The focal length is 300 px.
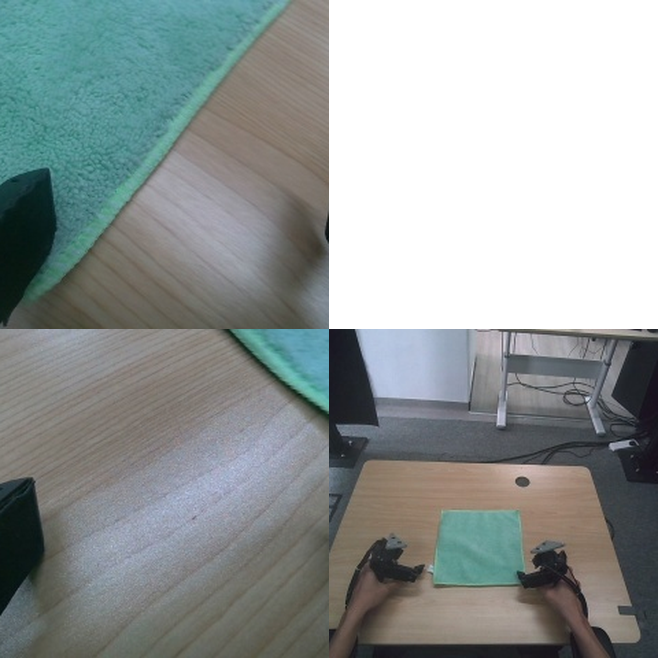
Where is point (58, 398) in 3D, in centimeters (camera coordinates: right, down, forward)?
(-4.2, -3.8, 11.7)

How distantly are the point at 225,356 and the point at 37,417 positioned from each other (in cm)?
8.2

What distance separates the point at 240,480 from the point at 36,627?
0.079 m

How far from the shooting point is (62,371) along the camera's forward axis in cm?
12.3

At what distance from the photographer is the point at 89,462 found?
10.6 cm

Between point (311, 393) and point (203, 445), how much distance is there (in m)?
0.051

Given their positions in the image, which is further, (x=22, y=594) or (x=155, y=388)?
(x=155, y=388)

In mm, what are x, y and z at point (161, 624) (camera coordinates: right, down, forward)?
(-1, 38, 86)

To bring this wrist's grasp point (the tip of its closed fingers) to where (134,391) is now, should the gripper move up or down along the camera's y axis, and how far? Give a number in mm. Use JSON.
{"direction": "up", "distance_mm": 48}

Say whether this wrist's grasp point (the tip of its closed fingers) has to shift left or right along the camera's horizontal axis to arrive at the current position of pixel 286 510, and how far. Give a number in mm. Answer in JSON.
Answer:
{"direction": "right", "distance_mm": 30}

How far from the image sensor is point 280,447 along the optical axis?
0.359 ft

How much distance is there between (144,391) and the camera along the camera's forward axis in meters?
0.119

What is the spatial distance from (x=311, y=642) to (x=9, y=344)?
160 mm

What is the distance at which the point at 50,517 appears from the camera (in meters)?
0.098

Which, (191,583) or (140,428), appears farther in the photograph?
(140,428)

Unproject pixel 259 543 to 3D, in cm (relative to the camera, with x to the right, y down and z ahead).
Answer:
(3.1, 1.6, 9.5)

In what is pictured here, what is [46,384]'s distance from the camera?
0.120 meters

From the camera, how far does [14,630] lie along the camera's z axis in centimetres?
8.5

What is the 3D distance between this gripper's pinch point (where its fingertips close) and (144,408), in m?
0.045

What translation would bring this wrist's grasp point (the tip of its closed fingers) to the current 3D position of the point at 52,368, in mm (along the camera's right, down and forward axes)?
(-58, -59, 11)

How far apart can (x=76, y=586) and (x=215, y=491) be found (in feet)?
0.178

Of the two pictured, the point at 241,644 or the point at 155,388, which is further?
the point at 155,388

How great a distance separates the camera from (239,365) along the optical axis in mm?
125

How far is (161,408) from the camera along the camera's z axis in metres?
0.116

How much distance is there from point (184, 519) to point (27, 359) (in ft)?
0.314
